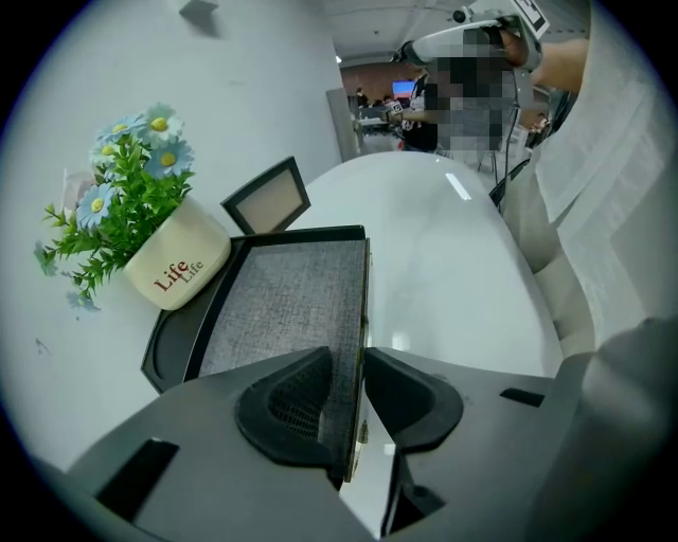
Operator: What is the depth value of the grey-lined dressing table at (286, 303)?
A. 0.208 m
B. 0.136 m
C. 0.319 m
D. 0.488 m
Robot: B
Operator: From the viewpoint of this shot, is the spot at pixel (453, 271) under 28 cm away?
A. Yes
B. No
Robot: A
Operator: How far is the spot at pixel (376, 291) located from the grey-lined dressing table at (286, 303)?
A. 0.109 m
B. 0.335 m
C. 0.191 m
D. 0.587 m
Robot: A
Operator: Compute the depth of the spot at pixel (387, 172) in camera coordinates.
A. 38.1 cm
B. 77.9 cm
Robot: A
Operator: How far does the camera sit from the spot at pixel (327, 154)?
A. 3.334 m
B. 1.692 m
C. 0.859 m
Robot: C
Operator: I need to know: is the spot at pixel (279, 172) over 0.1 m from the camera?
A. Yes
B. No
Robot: A
